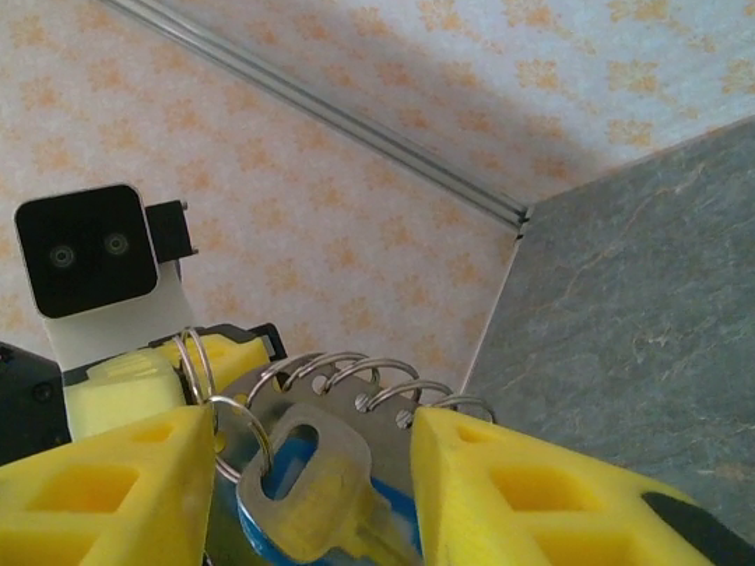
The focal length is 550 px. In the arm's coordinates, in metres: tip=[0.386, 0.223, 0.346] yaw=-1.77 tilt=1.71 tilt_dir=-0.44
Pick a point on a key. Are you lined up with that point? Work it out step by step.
Key: pixel (330, 510)
Going straight down, the gripper lands: right of the picture
Gap right in the picture: about -0.014 m
Gap up in the picture: about 0.004 m
Picture right, in the arm's axes = (cos(yaw), sin(yaw)) = (cos(-1.77), sin(-1.77)) = (-0.198, -0.980)
Picture up, in the arm's axes = (-sin(yaw), cos(yaw)) = (0.980, -0.198)
Move = gap right * picture right + gap up * picture up = -0.014 * (-0.198, -0.980) + 0.004 * (0.980, -0.198) = (0.007, 0.013) m
New position = tip + move = (0.386, 0.223) + (0.007, 0.013) = (0.393, 0.236) m
Length of the move = sqrt(0.007^2 + 0.013^2) = 0.015 m
Lined up (within 0.02 m)? 0.015 < 0.02, so yes
